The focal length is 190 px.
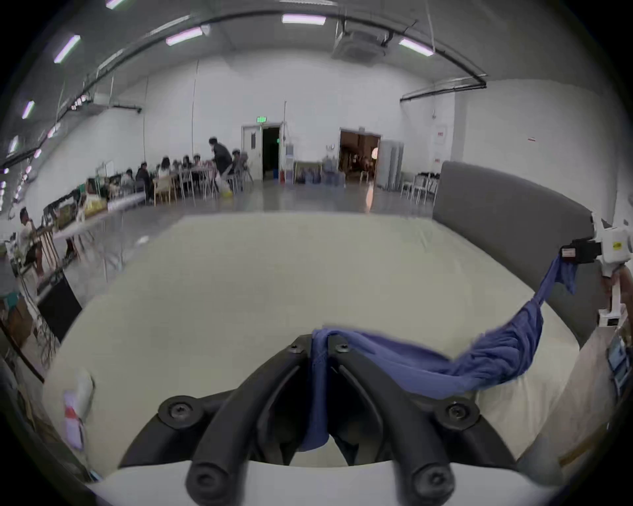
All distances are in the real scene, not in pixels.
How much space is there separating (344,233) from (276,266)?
17.95 inches

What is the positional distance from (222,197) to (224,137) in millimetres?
3126

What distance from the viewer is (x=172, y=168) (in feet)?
12.33

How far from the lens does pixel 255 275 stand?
2.038 ft

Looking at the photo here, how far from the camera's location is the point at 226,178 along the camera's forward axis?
406.5 centimetres

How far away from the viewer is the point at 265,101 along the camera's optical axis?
5009 mm

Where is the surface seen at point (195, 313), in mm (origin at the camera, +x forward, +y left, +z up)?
(441, 339, -168)

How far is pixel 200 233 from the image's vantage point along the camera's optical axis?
92.9 cm

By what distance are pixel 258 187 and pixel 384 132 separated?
525.9cm

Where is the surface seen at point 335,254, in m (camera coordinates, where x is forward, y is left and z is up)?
(0.777, -0.077, -0.005)

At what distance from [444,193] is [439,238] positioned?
477mm

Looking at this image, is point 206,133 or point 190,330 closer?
point 190,330

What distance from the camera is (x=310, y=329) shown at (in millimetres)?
438

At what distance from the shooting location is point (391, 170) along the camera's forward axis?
6.00 metres

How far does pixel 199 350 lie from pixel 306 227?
0.82 metres

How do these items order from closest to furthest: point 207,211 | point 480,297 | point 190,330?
point 190,330
point 480,297
point 207,211

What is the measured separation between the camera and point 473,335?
1.267ft

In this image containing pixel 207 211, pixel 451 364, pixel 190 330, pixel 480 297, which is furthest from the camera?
pixel 207 211

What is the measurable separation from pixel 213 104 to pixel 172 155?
2478 mm

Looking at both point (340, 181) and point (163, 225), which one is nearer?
point (163, 225)

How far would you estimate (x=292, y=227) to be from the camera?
3.386ft

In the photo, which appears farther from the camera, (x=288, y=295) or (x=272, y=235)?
(x=272, y=235)

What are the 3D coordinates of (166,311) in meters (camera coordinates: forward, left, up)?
(0.423, 0.444, -0.172)
